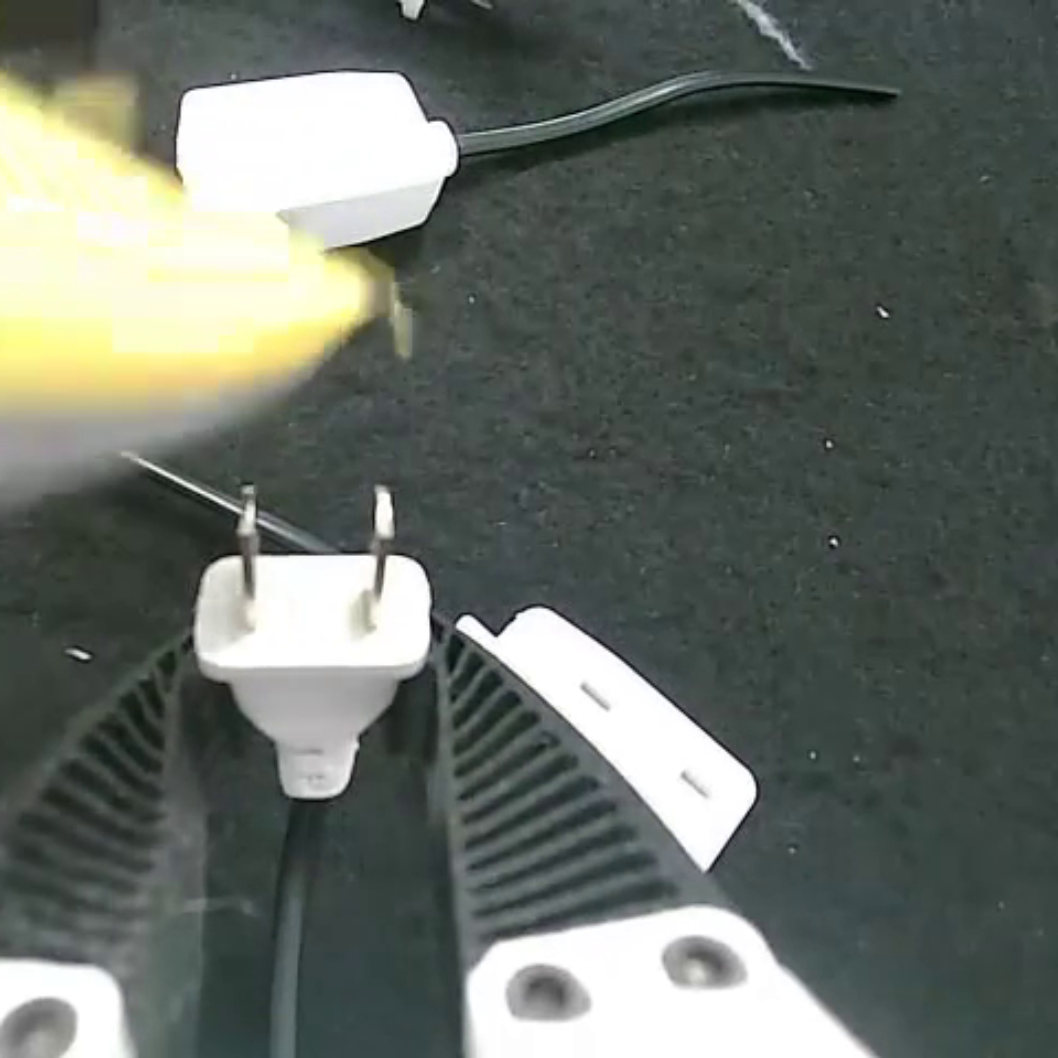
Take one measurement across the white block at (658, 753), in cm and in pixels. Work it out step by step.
Actual size ≈ 5.0 cm
Endpoints: (518, 614), (735, 830)
Apparent size = √((735 - 518)² + (830 - 614)²) = 306 px
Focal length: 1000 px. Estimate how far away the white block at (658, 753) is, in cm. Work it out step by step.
Distance = focal length × actual size / apparent size = 1000 × 5.0 / 306 = 16.3 cm
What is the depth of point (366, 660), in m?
0.11
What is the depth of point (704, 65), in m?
0.25
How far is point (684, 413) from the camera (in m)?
0.21
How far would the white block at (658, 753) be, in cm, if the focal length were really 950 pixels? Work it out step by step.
Distance = focal length × actual size / apparent size = 950 × 5.0 / 306 = 15.5 cm
